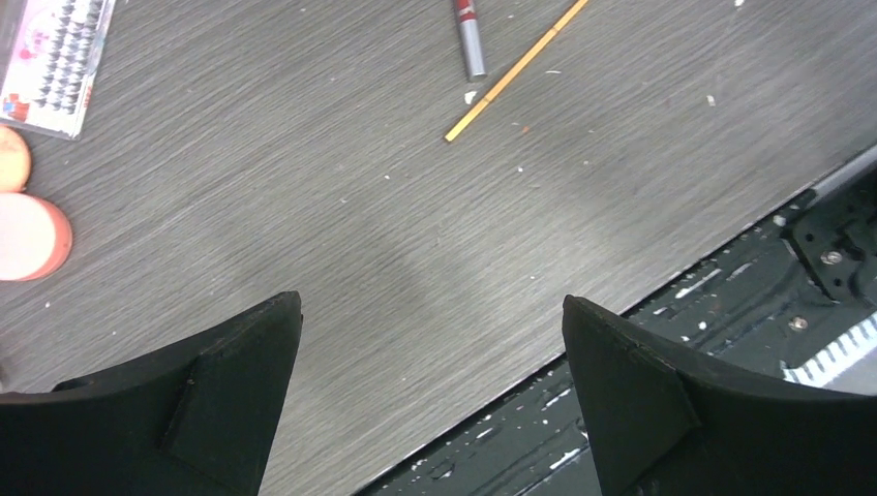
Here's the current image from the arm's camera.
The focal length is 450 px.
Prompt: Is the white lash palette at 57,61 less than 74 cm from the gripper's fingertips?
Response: Yes.

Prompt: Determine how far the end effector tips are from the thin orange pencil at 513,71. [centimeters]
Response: Around 22.9 cm.

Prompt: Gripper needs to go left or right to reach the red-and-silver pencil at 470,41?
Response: Right.

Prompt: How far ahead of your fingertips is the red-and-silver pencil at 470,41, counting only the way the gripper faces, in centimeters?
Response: Around 22.8 cm.

